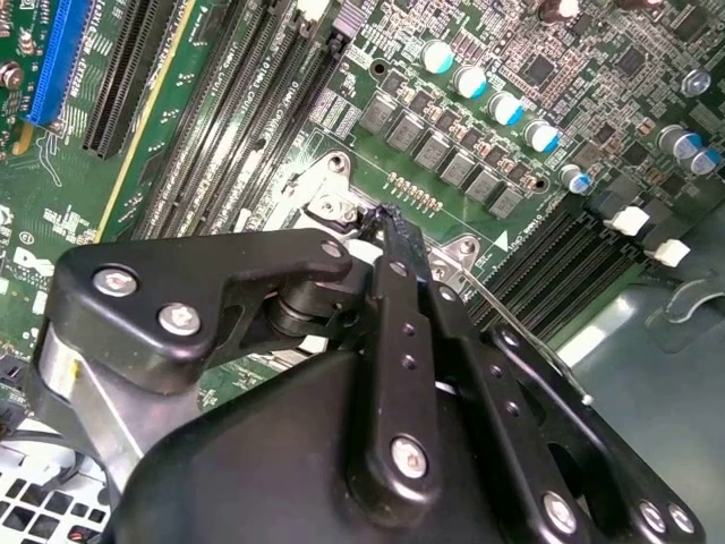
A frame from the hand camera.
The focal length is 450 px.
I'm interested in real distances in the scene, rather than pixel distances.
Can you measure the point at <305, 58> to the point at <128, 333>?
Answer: Best guess: 100 millimetres.
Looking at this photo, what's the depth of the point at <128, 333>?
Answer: 65 millimetres or so.
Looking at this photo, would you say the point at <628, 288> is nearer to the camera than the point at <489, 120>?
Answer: No.
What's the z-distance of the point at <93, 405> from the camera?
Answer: Depth: 68 millimetres.
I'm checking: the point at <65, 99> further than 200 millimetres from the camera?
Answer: No.
